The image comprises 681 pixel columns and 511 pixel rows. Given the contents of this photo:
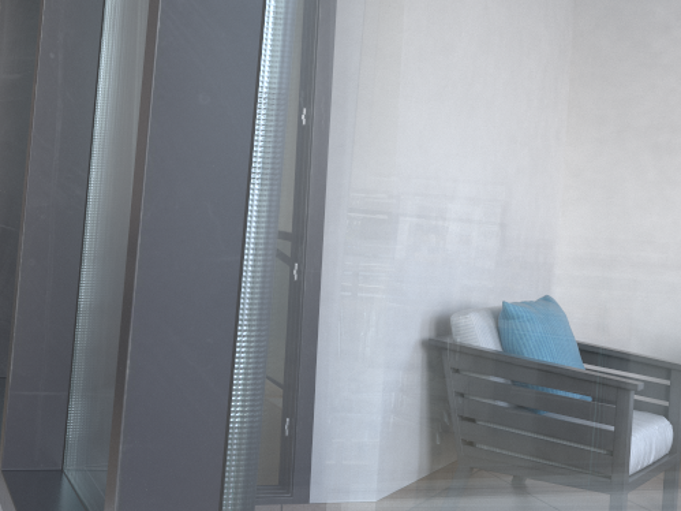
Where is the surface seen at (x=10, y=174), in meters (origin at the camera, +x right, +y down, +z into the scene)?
(-0.99, -0.25, 3.72)

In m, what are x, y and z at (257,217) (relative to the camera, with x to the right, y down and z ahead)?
(-0.09, -0.04, 1.39)

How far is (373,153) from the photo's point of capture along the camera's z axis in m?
1.07

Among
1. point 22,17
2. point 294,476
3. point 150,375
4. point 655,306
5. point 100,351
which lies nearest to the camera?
point 655,306

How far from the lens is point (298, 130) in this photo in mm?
1269

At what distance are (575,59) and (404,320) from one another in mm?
302

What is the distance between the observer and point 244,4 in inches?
55.3

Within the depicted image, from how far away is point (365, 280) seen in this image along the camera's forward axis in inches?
41.9

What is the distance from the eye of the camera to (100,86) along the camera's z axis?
254 cm

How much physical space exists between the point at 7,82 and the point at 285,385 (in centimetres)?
270

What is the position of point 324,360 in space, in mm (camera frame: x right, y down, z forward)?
(-15, 98, 1148)

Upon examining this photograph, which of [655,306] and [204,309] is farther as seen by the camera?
[204,309]

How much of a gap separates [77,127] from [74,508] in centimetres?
78

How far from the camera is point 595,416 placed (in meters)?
0.70

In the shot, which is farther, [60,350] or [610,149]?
[60,350]

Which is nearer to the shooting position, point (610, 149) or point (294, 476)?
point (610, 149)

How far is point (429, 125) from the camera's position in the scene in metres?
0.96

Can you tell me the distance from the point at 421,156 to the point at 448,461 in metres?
0.24

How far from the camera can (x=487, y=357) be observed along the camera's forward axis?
0.84 meters

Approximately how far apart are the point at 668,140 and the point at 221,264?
0.83 meters

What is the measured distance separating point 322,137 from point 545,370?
0.50 m

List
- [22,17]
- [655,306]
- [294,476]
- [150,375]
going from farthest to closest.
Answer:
[22,17] → [150,375] → [294,476] → [655,306]

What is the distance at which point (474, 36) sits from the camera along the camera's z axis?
2.92 feet
